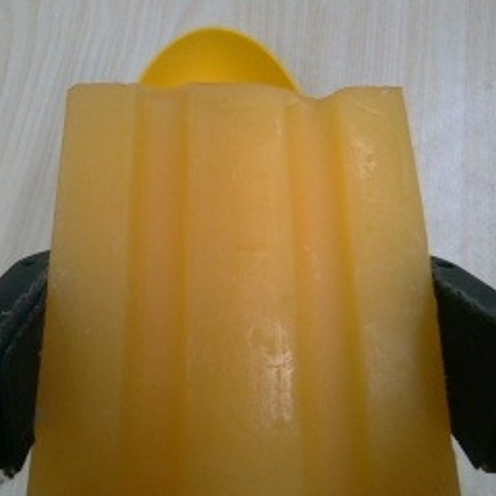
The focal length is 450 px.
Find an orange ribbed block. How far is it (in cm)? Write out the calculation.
Pixel: (242, 366)
Endpoints: (48, 290), (430, 290)
Size in pixels = 430 − 48 = 382 px
Physical size ≈ 6.6 cm
Depth = focal length × physical size / size in pixels = 450 × 6.6 / 382 = 7.8 cm
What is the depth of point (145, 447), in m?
0.071
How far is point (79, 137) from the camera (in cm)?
8.3
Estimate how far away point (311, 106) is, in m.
0.084
